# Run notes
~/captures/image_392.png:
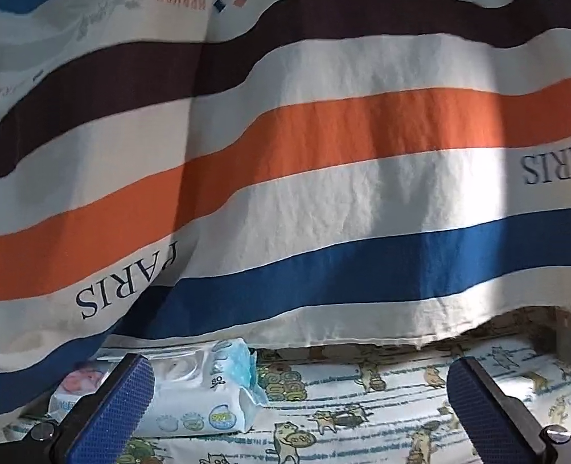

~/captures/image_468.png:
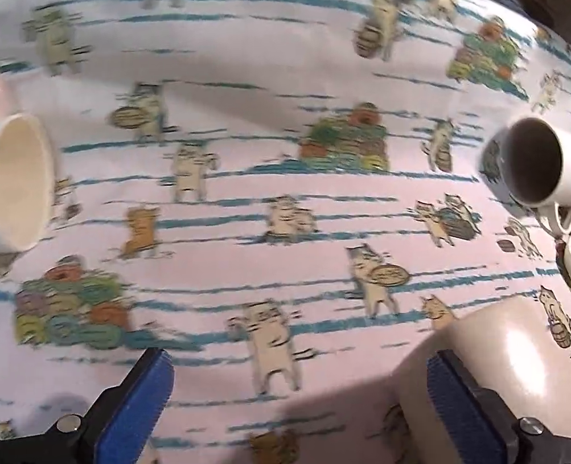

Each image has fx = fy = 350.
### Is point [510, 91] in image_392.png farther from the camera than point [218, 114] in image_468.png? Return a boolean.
True

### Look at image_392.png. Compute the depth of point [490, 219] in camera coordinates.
~32.4 centimeters.

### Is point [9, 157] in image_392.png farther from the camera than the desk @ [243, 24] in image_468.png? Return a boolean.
True

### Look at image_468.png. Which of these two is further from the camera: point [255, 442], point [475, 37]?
Point [475, 37].

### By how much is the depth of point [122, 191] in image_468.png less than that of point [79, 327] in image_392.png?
6.7 centimeters.

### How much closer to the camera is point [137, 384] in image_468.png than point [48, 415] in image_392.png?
17.2 centimeters.

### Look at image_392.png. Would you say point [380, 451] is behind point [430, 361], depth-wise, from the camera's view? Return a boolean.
False

